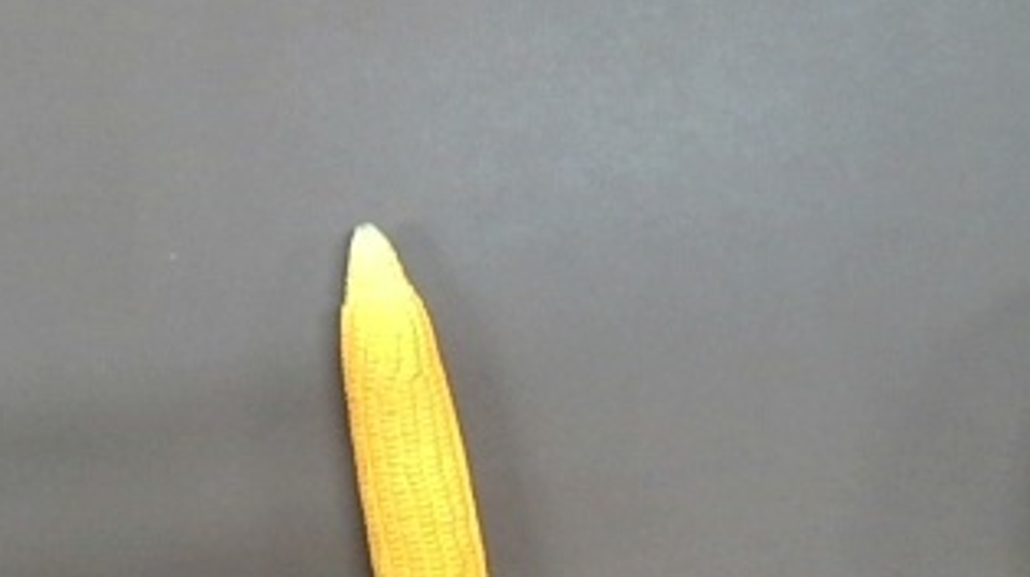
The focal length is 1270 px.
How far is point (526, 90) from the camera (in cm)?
57.0
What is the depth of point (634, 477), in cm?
59.0
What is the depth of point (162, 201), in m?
0.582
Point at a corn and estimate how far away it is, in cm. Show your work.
Location: (421, 522)
Edges: (357, 465), (463, 445)
Span in the image = √((463 - 357)² + (465 - 445)²) = 108 px
Actual span ≈ 4.8 cm
Distance from the camera = focal length · actual span / span in the image = 1270 · 4.8 / 108 = 56.4 cm
